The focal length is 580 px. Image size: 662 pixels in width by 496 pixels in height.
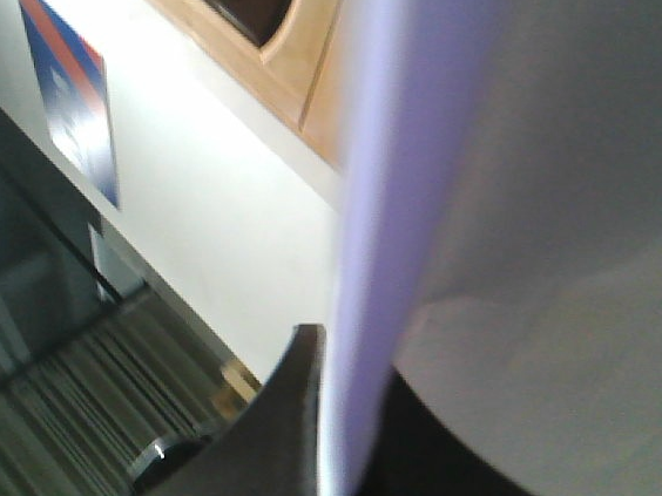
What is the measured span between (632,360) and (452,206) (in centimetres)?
24.0

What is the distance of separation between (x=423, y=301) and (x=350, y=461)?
15.8 cm

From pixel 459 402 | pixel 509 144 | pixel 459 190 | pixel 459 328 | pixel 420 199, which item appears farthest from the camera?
pixel 459 402

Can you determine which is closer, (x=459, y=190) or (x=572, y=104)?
(x=459, y=190)

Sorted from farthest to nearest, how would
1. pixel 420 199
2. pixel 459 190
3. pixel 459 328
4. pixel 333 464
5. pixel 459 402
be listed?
pixel 459 402, pixel 459 328, pixel 459 190, pixel 420 199, pixel 333 464

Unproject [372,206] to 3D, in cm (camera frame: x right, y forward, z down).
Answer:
(1.3, 17.9, -1.3)

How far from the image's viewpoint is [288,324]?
45.96 inches

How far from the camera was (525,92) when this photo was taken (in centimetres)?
24.6

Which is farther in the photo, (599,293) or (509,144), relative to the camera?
(599,293)

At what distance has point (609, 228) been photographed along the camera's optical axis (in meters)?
0.281

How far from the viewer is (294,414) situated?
0.082m

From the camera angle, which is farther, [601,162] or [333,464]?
[601,162]

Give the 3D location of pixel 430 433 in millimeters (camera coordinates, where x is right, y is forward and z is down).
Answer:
(13, 78, 25)

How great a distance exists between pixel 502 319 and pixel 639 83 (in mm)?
133

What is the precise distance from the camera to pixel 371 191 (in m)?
0.172

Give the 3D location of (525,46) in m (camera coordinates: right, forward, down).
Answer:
(0.077, 0.227, -0.080)

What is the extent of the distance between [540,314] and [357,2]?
14.80 inches

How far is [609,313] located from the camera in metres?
0.348

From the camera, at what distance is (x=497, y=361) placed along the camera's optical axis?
1.115 ft

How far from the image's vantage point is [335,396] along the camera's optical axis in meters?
0.115

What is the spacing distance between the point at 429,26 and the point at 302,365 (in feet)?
0.228

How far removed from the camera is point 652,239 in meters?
0.273
